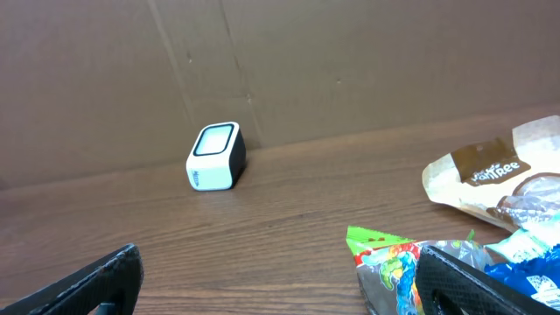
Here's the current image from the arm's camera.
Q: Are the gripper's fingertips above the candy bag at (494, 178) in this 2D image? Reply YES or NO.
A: NO
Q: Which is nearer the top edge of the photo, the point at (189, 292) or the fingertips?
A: the fingertips
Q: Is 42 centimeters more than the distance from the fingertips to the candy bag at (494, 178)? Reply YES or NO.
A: YES
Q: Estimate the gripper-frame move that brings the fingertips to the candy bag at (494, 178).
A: 24.6 centimeters right, 8.6 centimeters down and 21.1 centimeters forward
